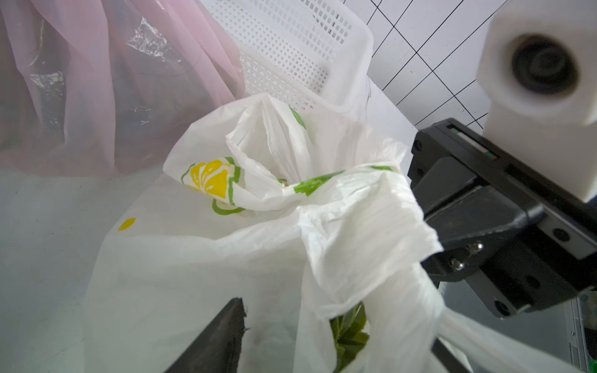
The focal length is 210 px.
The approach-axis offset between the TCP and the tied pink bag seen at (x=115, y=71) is 6 in.
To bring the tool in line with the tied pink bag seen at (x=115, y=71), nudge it left.
